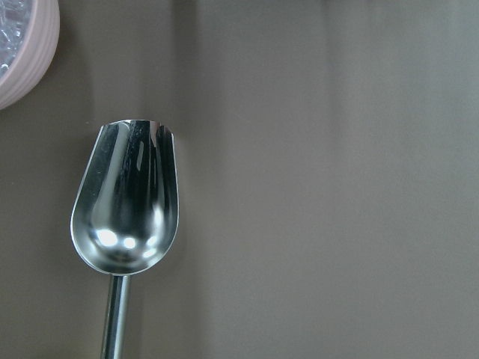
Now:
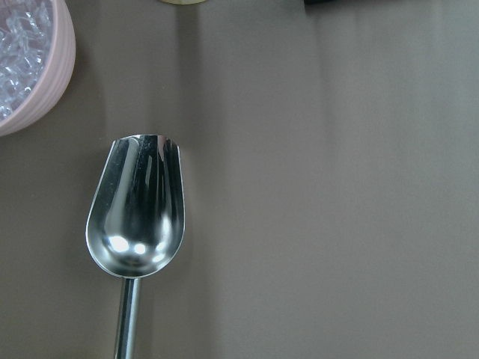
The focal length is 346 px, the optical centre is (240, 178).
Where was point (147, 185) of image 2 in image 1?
[138, 174]
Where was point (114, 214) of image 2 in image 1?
[101, 205]
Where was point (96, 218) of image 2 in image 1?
[82, 210]
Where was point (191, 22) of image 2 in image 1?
out of view
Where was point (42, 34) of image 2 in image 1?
[22, 4]
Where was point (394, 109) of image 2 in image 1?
[404, 99]
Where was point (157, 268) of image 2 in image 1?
[148, 265]
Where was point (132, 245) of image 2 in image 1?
[120, 239]
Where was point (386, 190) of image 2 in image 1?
[393, 185]
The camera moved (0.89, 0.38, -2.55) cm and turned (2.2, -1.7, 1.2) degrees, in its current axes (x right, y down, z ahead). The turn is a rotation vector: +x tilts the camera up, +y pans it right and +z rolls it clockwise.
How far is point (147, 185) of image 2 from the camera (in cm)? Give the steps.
Same point in image 1: (138, 174)
Lens distortion: small
Without the rotation = (138, 174) rotated by (-2.2, 1.7, -1.2) degrees = (149, 189)
Parallax in y = 189 - 185 = 4 px, too small to triangulate
Estimated depth ≈ 35.9 cm
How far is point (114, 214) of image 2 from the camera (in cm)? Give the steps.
Same point in image 1: (101, 205)
Lens distortion: small
Without the rotation = (101, 205) rotated by (-2.2, 1.7, -1.2) degrees = (113, 221)
Parallax in y = 221 - 214 = 7 px, too small to triangulate
Estimated depth ≈ 35.1 cm
